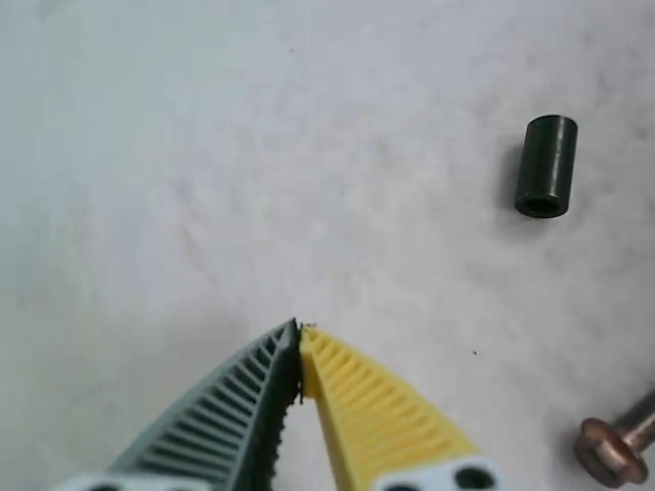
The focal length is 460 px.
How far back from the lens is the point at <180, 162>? 7.7 in
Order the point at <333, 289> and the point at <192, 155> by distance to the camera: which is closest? The point at <333, 289>
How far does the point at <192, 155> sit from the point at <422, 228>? 4.0 in
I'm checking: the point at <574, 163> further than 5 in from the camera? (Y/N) Y
